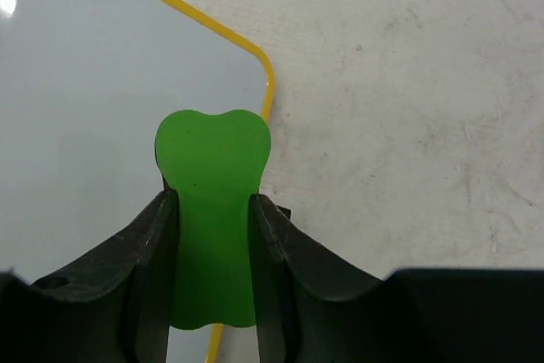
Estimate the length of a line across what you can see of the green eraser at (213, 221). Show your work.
Actual size ≈ 6.5 cm
Endpoints: (213, 115), (213, 322)
Size in the image = 322 − 115 = 207 px
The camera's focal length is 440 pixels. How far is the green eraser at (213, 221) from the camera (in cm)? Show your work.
Distance from the camera = focal length × actual size ÷ size in the image = 440 × 6.5 ÷ 207 = 13.8 cm
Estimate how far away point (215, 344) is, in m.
0.23
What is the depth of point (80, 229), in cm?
19.2
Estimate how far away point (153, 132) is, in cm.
21.1
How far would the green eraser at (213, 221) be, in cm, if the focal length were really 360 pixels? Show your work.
Distance from the camera = focal length × actual size ÷ size in the image = 360 × 6.5 ÷ 207 = 11.3 cm
